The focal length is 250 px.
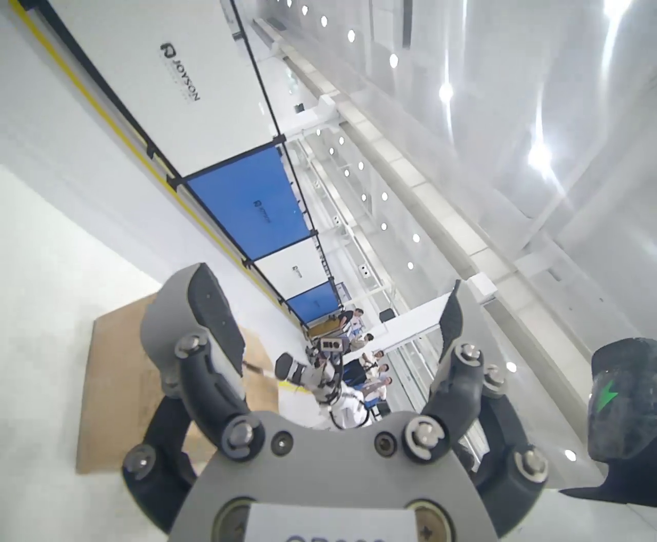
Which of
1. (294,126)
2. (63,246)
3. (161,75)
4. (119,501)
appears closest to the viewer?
(119,501)

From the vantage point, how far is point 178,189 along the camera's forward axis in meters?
2.363

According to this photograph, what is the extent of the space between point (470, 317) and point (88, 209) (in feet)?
6.017

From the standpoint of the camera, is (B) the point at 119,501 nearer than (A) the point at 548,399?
Yes

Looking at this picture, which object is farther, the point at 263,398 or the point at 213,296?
the point at 263,398

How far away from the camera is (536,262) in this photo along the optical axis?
201.93 inches

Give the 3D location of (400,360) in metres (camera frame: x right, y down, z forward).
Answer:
(1.739, 2.365, 6.485)

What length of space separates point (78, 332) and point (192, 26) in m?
2.148

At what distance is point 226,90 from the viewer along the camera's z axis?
74.15 inches

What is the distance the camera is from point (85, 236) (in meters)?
0.446

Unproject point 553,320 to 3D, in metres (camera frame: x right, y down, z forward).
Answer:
(4.295, 0.980, 4.624)

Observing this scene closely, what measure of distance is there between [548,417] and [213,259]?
6.388m

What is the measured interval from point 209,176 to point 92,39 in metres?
1.196

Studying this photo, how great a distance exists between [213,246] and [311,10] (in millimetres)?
7839

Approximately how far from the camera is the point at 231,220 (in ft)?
9.468

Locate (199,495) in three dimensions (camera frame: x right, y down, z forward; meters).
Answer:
(-0.029, 0.048, 0.049)

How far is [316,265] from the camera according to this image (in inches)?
164.58

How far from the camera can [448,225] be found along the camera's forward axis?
18.827 ft

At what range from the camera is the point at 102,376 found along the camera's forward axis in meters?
0.337

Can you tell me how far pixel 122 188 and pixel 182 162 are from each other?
750mm

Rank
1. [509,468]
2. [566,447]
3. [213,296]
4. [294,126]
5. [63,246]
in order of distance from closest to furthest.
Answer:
[509,468] → [213,296] → [63,246] → [566,447] → [294,126]

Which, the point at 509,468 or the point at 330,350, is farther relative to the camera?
the point at 330,350

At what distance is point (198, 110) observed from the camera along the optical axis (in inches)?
75.44
